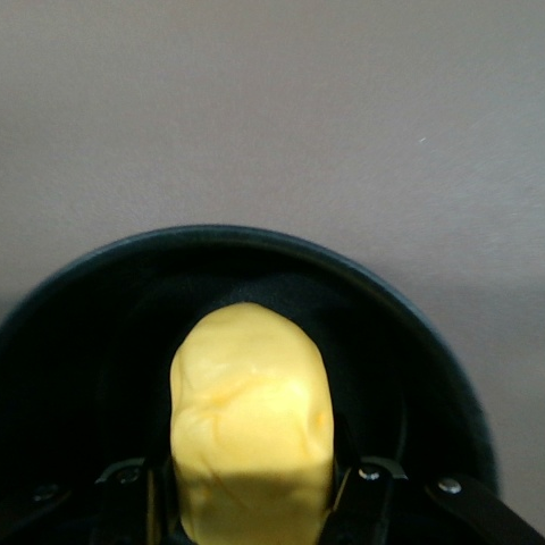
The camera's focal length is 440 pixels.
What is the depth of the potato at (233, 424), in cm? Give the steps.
True size: about 4.6 cm
Endpoints: (170, 424), (333, 424)
Size in the image = 333 - 170 = 163 px
Depth = focal length * true size / size in the image = 440 * 4.6 / 163 = 12.4 cm
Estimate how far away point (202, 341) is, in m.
0.127
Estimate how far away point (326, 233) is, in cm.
21.1
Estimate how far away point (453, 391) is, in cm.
13.0
